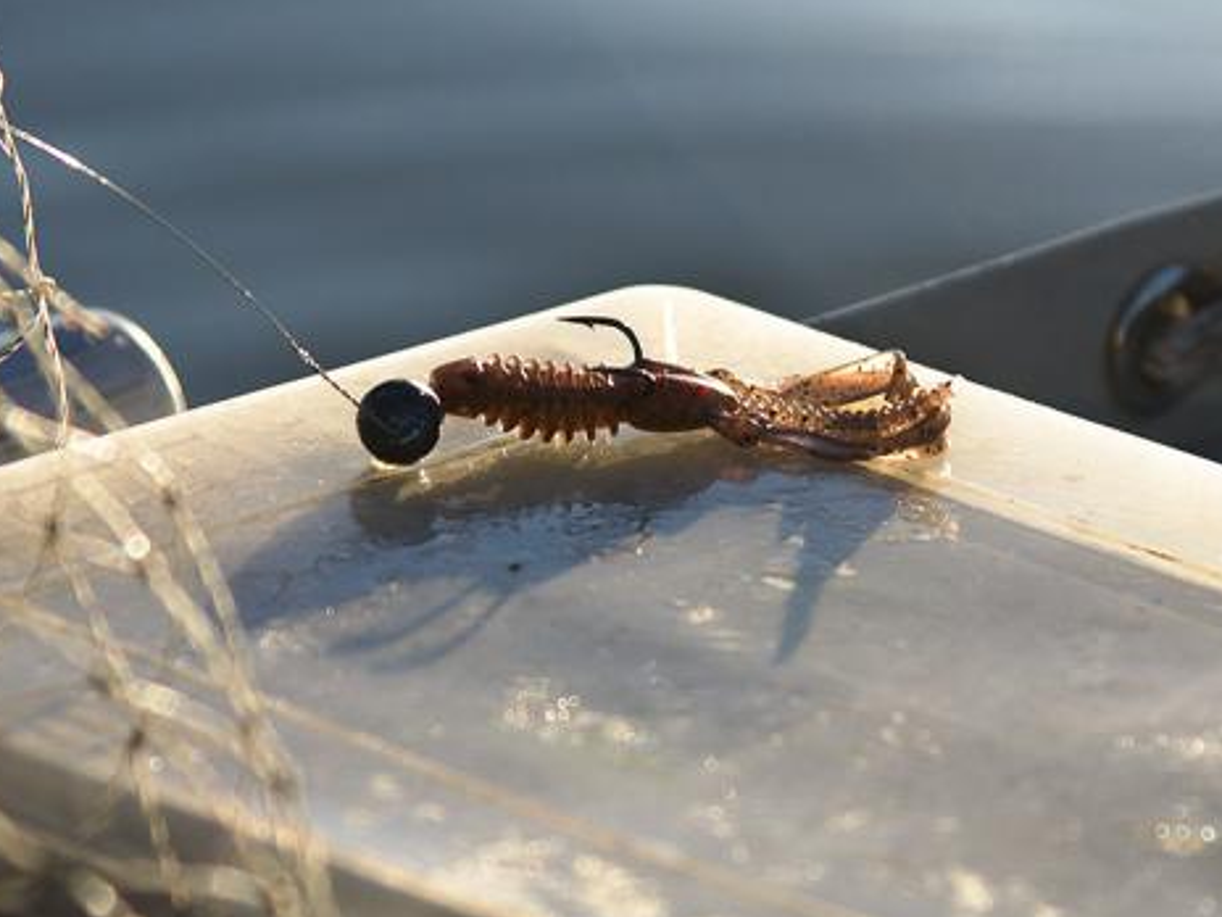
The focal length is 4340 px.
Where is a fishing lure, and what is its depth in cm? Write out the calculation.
Location: (659, 401)
Opposite edges: (359, 401), (949, 407)
Apparent size = sqrt((949 - 359)^2 + (407 - 401)^2) = 590 px
True size ≈ 8.0 cm
Depth = focal length * true size / apparent size = 4340 * 8.0 / 590 = 58.8 cm
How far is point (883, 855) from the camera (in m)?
0.491
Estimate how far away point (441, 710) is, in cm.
52.0
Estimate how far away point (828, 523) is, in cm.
57.1
